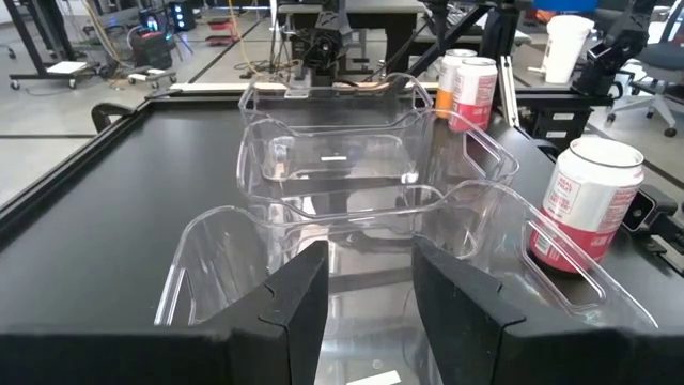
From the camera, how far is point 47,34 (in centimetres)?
403.5

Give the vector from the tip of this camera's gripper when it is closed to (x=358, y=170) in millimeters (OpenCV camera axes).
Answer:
(11, -58, 420)

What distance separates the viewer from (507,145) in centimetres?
59.5

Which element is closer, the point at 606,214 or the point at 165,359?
the point at 165,359

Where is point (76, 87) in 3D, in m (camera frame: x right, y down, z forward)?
(-3.209, -1.303, 4.095)

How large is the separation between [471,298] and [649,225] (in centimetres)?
44.3

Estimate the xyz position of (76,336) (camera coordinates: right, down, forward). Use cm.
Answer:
(-2.7, 1.4, 3.4)

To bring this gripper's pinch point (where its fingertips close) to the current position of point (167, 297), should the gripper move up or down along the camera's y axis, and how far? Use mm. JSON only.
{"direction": "down", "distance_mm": 38}

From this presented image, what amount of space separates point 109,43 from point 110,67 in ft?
0.957

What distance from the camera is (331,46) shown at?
67.3 centimetres

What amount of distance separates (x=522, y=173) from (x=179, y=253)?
48.1 cm

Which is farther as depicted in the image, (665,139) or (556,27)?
(556,27)

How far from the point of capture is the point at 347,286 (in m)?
0.341

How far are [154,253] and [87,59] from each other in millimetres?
5310

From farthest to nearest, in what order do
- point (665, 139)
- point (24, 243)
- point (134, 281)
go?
point (665, 139)
point (24, 243)
point (134, 281)

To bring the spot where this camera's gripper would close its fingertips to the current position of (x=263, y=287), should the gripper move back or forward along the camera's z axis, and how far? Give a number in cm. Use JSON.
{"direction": "back", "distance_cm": 3.7}

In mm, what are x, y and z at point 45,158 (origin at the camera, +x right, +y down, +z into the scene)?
(-2287, -286, 2616)

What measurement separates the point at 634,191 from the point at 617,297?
14.0cm

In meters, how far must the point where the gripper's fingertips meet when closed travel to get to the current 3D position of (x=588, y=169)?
0.268

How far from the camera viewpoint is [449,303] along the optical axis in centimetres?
7.8

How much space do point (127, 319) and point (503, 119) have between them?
2.299 feet

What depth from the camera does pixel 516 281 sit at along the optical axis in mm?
325

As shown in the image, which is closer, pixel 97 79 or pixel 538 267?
pixel 538 267

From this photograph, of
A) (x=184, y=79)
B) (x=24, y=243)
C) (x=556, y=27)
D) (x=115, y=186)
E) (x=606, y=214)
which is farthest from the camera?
(x=184, y=79)

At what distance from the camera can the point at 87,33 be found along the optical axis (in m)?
4.368

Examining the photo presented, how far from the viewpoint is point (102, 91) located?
3.985m

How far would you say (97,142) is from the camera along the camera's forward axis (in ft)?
1.910
